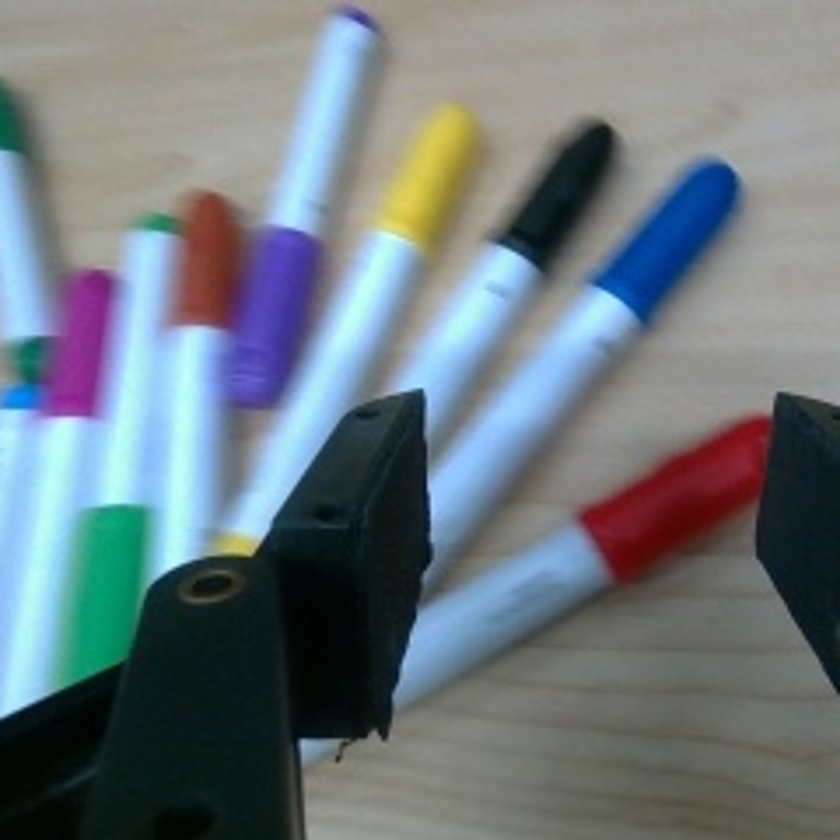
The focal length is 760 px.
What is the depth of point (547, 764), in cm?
14.6
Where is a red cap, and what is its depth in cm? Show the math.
Location: (705, 484)
Edge pixels: (670, 462), (707, 526)
Size in the image = sqrt((707 - 670)**2 + (526 - 462)**2) = 74 px
True size ~ 1.4 cm
Distance from the camera = focal length * true size / size in the image = 760 * 1.4 / 74 = 14.4 cm
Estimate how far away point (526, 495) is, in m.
0.170
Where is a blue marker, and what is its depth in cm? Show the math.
Location: (488, 456)
Edge pixels: (539, 346), (588, 386)
Size in the image = sqrt((588 - 539)**2 + (386 - 346)**2) = 63 px
True size ~ 1.4 cm
Distance from the camera = focal length * true size / size in the image = 760 * 1.4 / 63 = 16.9 cm
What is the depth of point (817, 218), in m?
0.187
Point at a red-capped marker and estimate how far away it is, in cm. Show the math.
Location: (628, 533)
Edge pixels: (562, 528), (599, 592)
Size in the image = sqrt((599 - 562)**2 + (592 - 528)**2) = 74 px
True size ~ 1.4 cm
Distance from the camera = focal length * true size / size in the image = 760 * 1.4 / 74 = 14.4 cm
